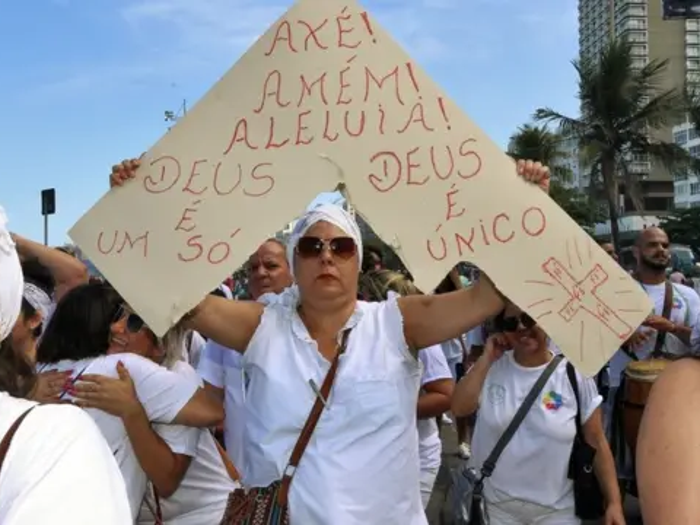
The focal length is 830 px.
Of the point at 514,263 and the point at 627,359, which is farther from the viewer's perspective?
the point at 627,359

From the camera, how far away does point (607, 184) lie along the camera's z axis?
1474 inches

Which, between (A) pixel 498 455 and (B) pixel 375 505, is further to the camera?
(A) pixel 498 455

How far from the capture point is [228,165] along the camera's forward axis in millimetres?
2734

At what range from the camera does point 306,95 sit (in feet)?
8.90

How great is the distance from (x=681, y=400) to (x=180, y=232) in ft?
5.46

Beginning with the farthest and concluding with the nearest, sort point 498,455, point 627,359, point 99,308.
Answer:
point 627,359 > point 498,455 > point 99,308

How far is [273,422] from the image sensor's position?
2.62 m

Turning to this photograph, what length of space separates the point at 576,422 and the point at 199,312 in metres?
1.86

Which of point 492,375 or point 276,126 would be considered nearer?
point 276,126

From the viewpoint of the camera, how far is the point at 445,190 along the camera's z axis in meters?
2.62

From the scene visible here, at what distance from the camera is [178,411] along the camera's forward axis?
2870mm

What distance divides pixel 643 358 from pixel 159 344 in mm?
3984

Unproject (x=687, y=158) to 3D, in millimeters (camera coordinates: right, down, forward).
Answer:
(15259, -4717, 38040)

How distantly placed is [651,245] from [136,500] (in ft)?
15.1

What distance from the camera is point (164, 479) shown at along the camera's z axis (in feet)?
9.44

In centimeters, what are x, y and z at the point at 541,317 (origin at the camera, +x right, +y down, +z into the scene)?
(59, 17, 257)

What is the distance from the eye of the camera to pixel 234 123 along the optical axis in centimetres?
274

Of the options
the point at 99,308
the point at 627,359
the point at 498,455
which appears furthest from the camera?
the point at 627,359

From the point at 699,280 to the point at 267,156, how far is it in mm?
12115

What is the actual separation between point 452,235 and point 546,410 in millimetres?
1425

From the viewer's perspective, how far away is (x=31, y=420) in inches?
58.5

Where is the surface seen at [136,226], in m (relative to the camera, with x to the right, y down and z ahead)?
(-0.71, -0.12, 2.75)
